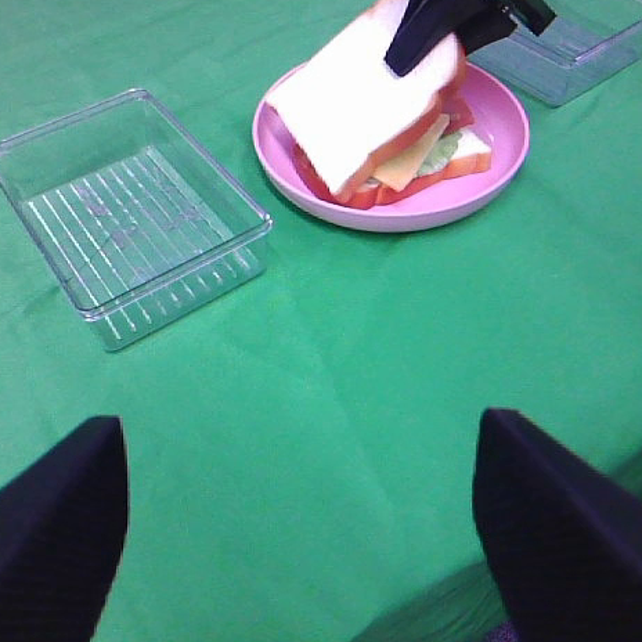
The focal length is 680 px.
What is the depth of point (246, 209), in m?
0.456
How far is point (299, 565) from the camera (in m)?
0.345
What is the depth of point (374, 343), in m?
0.431
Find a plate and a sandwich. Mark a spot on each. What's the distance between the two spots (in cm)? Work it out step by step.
Plate: pixel (446, 201), depth ≈ 50.2 cm
Sandwich: pixel (378, 134), depth ≈ 46.5 cm
Offset in the image plane ≈ 6.8 cm
Depth offset = 50.2 - 46.5 = 3.7 cm
Straight-line distance = √(offset in the image plane² + depth offset²) = √(6.8² + 3.7²) = 7.7 cm
